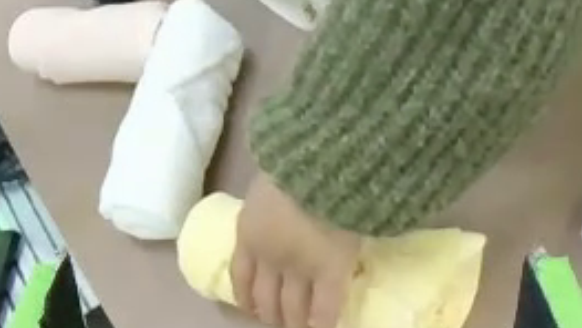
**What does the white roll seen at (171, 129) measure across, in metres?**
About 0.082 m

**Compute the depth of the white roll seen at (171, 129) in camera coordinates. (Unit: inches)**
About 26.7 in

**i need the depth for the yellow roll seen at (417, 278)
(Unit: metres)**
About 0.499 m

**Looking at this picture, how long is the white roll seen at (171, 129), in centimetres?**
About 22.0 cm

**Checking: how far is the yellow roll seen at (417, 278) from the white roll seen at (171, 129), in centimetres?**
About 26.7 cm

